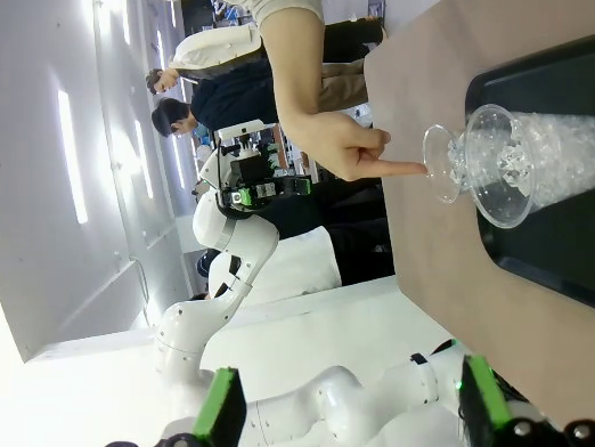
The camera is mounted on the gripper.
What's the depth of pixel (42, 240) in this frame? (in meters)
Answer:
approximately 2.54 metres
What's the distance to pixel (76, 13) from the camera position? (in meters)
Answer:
approximately 3.54 metres
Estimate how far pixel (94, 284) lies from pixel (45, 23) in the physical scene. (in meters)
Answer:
approximately 2.34 metres
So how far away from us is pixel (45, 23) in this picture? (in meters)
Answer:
approximately 2.87 metres
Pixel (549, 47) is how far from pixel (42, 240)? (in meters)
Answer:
approximately 3.01 metres
